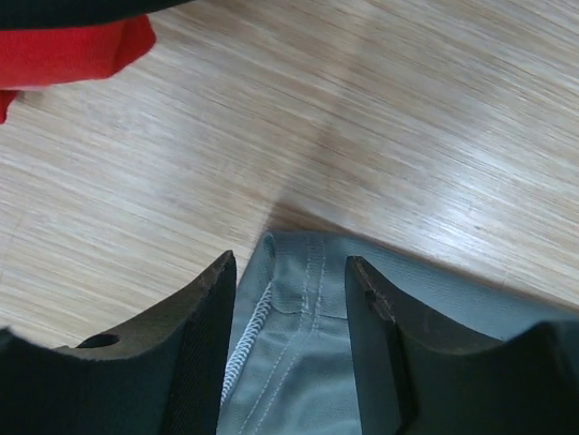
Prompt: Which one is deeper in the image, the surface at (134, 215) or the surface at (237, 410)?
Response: The surface at (237, 410)

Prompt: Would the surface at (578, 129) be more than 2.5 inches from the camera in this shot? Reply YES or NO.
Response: YES

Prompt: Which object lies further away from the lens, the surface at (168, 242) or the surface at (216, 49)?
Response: The surface at (168, 242)

